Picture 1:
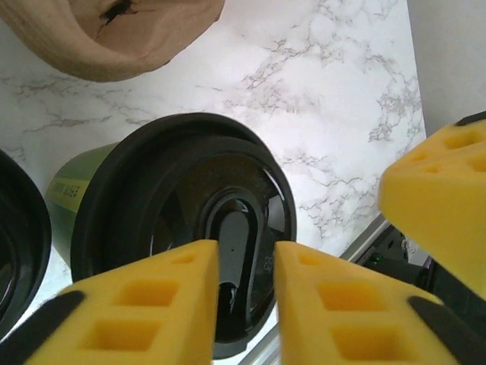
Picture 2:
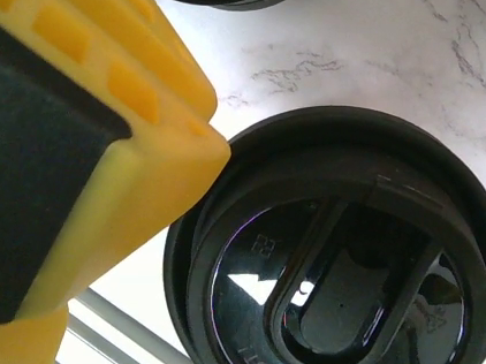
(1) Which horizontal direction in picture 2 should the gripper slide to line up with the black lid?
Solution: right
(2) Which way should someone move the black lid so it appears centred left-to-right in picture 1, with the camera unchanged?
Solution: right
